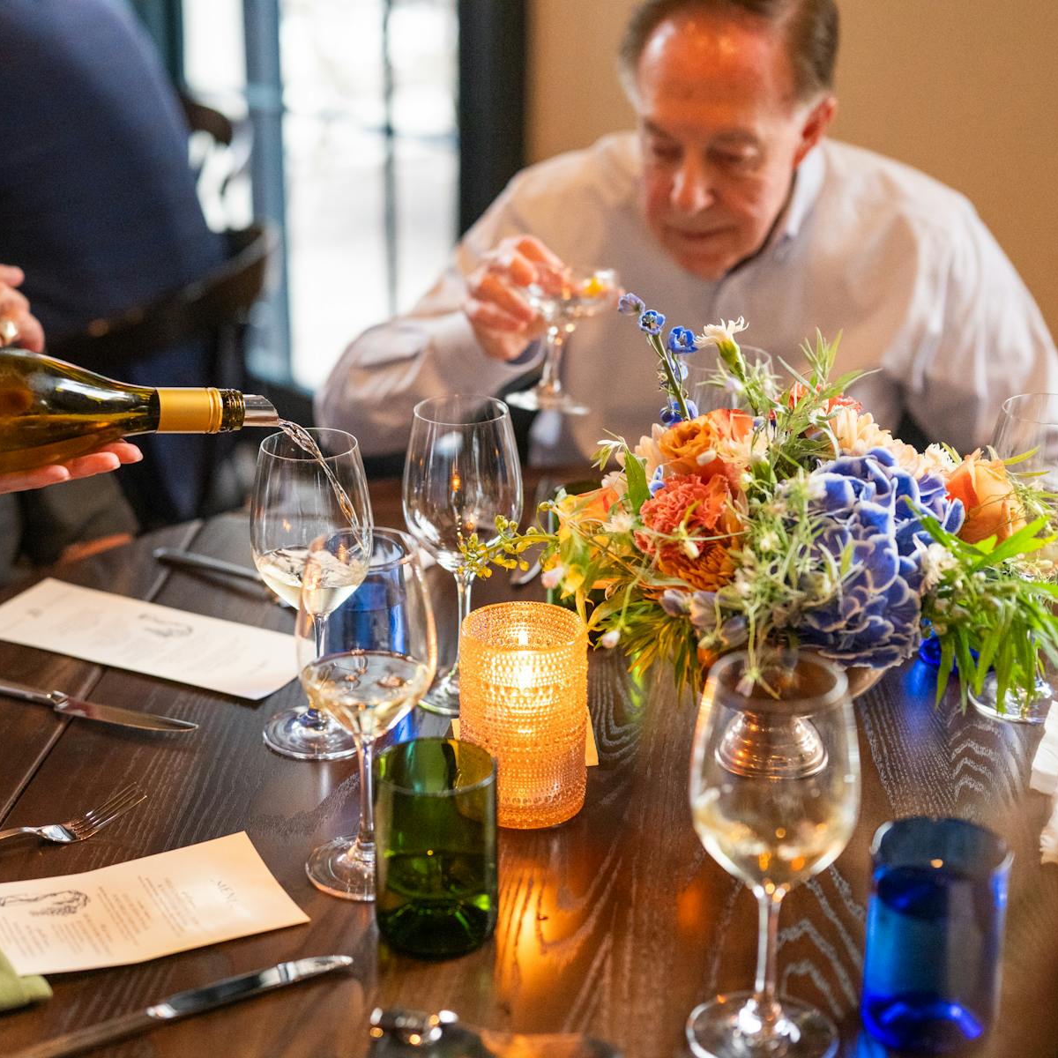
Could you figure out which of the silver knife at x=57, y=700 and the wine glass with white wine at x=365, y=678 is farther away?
the silver knife
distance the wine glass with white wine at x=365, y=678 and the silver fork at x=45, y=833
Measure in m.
0.22 m
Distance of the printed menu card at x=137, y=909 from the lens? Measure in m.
1.27 m
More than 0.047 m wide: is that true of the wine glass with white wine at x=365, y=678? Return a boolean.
true
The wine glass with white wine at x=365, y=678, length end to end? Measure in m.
0.21 m
